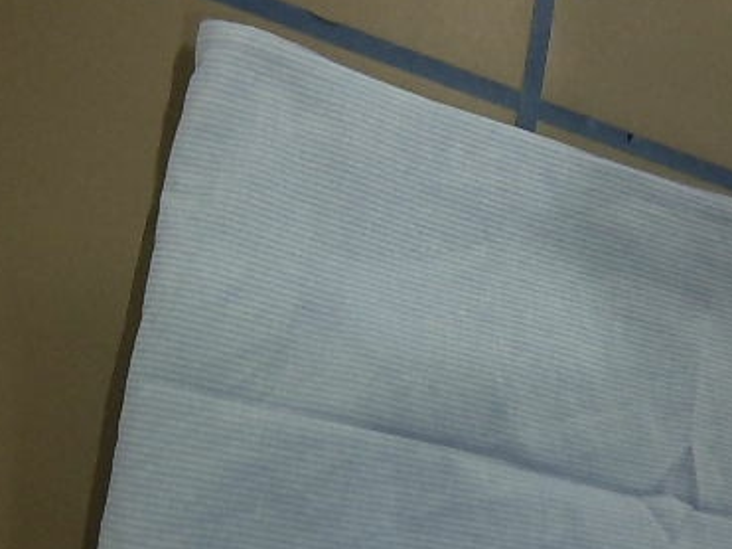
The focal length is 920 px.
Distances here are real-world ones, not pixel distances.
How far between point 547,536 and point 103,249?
0.647 feet

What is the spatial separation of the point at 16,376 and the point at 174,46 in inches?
5.33

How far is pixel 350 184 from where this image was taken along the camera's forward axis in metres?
0.355

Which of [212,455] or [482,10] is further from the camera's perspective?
[482,10]

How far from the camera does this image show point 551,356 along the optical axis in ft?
1.196

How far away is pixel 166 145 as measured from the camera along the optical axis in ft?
1.125

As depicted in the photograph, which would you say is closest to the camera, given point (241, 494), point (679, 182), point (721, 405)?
point (241, 494)

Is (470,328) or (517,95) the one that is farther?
(517,95)

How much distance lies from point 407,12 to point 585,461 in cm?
19.8

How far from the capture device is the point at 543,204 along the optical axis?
0.383 metres

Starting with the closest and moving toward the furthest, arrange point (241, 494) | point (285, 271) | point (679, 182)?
point (241, 494) → point (285, 271) → point (679, 182)

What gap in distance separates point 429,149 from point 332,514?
14.9cm

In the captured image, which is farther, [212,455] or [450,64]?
[450,64]

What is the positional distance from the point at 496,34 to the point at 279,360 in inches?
6.96

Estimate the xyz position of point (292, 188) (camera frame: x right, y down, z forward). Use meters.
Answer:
(-0.027, -0.032, 0.347)

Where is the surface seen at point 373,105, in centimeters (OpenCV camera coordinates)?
(0.3, -6.7, 36.7)

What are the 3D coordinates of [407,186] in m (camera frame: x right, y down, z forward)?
(0.016, -0.034, 0.363)

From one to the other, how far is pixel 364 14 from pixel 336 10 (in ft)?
0.039

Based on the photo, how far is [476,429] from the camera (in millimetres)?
341

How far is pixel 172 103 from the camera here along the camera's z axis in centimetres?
34.7

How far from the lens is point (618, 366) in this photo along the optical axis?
0.377 metres

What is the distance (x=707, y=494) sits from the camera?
376mm

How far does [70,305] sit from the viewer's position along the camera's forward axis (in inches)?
12.56
